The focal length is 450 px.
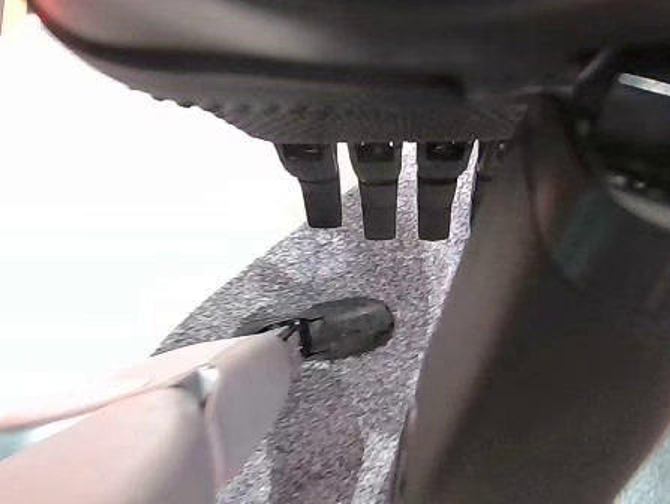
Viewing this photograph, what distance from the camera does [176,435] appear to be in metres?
0.201

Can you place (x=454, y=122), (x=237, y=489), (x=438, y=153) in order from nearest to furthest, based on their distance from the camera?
(x=454, y=122) < (x=438, y=153) < (x=237, y=489)

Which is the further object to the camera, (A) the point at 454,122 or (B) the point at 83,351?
(B) the point at 83,351

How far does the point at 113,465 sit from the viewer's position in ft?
0.559

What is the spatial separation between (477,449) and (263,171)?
50.4 cm

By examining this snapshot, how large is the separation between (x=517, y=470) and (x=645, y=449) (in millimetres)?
18

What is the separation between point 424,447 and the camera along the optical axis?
76mm

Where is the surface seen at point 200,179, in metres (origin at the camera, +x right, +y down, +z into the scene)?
(-0.151, -0.083, 0.544)

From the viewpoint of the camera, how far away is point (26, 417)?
0.216 meters

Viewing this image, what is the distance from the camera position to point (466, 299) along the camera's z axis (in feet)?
0.213

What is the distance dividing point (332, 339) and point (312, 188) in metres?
0.352

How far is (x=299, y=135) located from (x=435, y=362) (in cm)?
4.8

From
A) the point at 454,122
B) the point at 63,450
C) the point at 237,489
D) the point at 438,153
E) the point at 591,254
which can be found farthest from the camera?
the point at 237,489

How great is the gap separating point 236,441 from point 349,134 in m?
0.231

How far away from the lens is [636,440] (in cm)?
5.8

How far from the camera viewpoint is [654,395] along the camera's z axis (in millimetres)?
54

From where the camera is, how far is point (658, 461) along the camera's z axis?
504mm

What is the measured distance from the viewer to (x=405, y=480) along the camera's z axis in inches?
3.39

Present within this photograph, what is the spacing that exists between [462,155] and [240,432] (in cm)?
21.8

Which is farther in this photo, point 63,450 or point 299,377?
point 299,377

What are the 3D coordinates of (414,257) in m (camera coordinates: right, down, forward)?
(0.096, 0.007, 0.528)

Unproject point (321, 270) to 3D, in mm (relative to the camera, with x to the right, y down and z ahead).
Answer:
(-14, 22, 528)

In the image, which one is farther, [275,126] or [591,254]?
[275,126]
